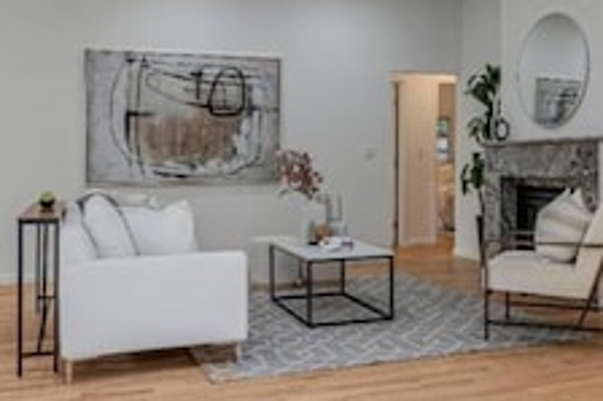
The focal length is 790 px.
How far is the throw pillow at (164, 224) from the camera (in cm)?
400.8
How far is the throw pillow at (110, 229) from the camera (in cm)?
385.0
